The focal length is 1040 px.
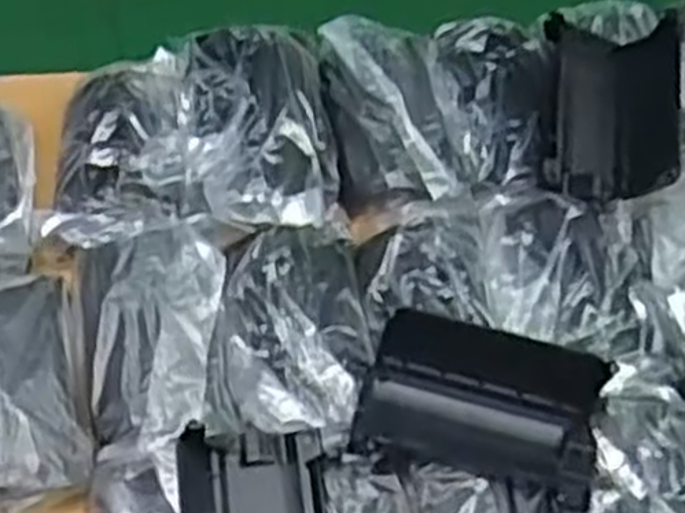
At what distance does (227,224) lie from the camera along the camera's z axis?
348mm

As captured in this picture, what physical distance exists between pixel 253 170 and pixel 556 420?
12.6 centimetres

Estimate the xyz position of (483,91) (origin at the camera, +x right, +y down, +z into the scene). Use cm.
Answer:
(5.2, -6.2, 39.6)

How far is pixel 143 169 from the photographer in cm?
35.1

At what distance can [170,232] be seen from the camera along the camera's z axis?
34.4 cm

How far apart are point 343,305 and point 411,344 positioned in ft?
0.09

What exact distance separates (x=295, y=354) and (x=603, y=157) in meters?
0.14

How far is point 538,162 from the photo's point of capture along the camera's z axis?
38.0 cm

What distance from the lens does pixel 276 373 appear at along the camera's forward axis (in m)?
0.33

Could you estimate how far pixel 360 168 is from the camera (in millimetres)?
377

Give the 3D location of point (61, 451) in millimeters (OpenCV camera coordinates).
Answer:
(-85, 60, 309)

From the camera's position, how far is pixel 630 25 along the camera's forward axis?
42.0 centimetres

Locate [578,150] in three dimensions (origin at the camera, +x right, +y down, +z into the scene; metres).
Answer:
(0.084, -0.038, 0.383)

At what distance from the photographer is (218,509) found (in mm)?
303

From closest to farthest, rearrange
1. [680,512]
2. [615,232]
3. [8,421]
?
[8,421] → [680,512] → [615,232]

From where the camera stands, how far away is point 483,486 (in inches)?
12.69

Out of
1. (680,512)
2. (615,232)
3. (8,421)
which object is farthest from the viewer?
(615,232)

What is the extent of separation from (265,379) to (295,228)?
0.179ft

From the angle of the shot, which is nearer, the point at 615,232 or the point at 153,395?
the point at 153,395

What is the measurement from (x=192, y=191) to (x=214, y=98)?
3.7 cm

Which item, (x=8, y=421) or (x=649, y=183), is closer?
(x=8, y=421)

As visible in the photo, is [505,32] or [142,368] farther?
[505,32]

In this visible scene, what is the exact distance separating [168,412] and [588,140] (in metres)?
0.18
